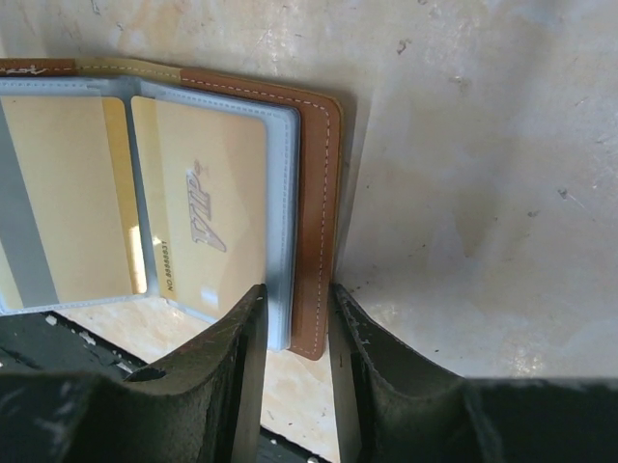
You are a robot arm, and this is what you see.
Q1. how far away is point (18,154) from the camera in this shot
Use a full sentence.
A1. The z-distance from the camera to point (18,154) is 5 inches.

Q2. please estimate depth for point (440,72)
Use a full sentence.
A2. By my estimate, point (440,72) is 4 inches from the camera.

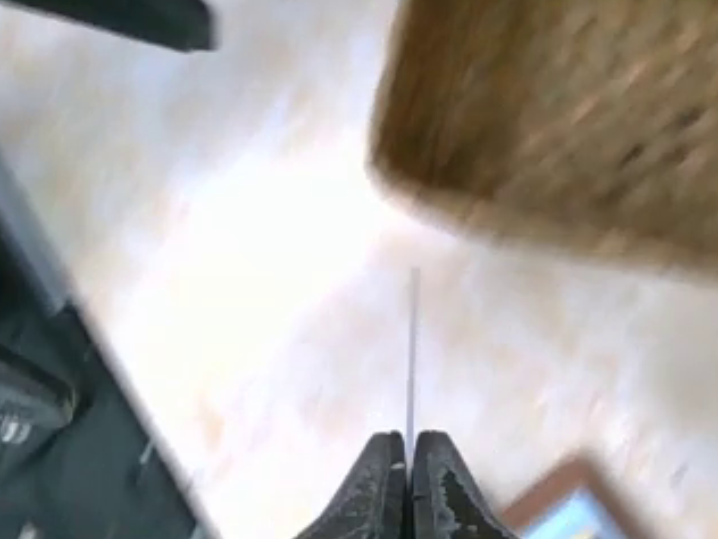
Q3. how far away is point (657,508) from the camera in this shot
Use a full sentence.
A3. The z-distance from the camera to point (657,508) is 13 inches.

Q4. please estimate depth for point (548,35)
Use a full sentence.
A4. By my estimate, point (548,35) is 15 inches from the camera.

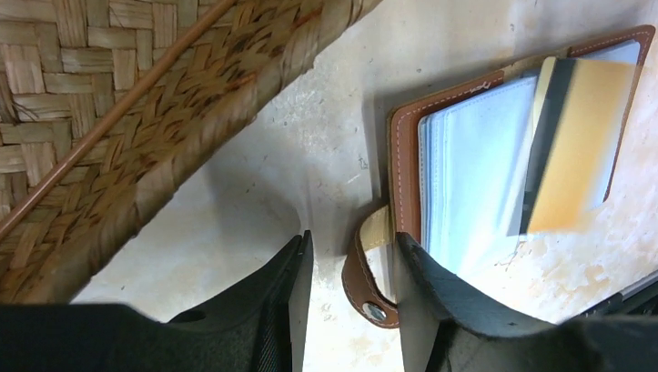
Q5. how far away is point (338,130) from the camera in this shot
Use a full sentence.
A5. The z-distance from the camera to point (338,130) is 6 inches.

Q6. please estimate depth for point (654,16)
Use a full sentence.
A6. By my estimate, point (654,16) is 8 inches from the camera.

